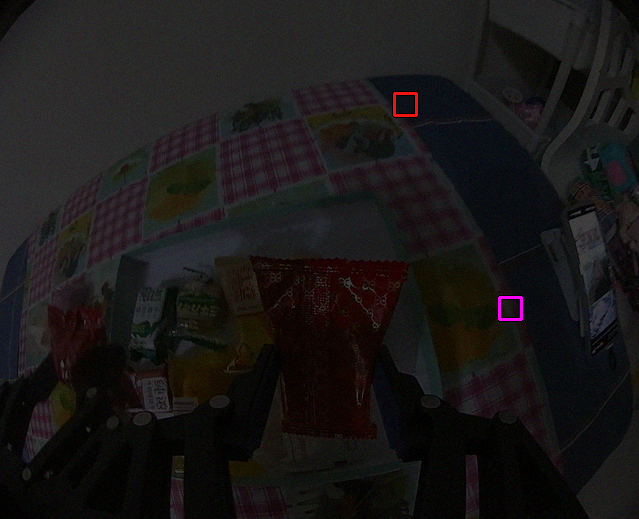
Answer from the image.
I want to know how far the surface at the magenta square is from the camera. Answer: 20.6 cm.
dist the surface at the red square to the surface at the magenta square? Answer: 32.5 cm.
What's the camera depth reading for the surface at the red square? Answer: 35.1 cm.
